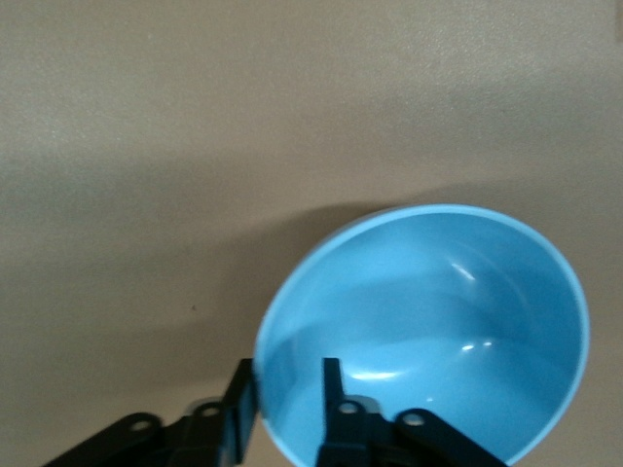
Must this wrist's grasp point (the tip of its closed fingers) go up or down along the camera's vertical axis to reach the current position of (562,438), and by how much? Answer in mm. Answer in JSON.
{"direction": "down", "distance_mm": 65}

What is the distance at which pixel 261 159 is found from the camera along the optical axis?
175 mm

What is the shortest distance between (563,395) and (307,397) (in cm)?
11.0

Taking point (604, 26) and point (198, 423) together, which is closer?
point (198, 423)

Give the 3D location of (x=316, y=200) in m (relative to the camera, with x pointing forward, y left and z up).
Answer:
(0.182, -0.001, 0.018)

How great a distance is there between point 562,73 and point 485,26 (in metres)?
0.044

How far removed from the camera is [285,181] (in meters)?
0.179

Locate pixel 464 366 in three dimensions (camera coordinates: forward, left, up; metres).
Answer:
(0.191, -0.076, -0.066)

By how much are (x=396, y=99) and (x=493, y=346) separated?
12.9 centimetres

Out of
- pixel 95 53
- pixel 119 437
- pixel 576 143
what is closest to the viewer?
pixel 119 437

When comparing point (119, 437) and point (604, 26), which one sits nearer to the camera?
point (119, 437)

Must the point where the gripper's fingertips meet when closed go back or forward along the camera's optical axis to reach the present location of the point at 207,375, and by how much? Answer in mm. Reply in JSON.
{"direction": "forward", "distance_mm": 41}

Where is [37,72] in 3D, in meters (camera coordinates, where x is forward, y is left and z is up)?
(0.158, 0.117, 0.070)

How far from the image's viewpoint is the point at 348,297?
186 mm

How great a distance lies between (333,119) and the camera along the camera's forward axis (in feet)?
0.565

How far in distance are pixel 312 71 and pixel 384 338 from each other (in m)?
0.134

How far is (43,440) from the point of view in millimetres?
210

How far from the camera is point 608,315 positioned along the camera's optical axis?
0.214 meters

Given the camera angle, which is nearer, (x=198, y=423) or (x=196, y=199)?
(x=198, y=423)

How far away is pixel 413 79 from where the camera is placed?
17.0 centimetres

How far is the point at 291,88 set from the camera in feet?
0.549

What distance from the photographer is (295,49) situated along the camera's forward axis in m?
0.163

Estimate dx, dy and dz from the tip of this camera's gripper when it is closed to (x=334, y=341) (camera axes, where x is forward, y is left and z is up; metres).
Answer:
(0.027, -0.020, 0.010)

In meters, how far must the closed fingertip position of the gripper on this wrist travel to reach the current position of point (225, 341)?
0.052

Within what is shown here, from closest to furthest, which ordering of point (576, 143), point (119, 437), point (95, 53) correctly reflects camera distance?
point (119, 437) → point (95, 53) → point (576, 143)

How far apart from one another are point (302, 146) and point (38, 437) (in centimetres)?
21.6

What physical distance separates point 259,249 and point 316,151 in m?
0.055
